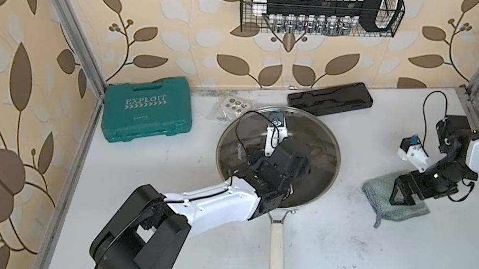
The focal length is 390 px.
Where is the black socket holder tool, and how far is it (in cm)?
(374, 6), 85.1 cm
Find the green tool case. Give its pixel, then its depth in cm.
(162, 105), 112.5 cm
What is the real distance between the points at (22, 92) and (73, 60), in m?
0.258
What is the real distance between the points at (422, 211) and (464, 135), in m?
0.319
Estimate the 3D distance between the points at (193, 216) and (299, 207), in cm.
41.3
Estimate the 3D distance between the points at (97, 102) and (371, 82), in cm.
88.0
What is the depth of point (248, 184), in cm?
66.0
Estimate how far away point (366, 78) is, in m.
1.231
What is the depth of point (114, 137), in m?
1.077
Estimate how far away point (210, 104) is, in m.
1.192
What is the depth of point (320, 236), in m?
0.923
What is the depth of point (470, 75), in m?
1.224
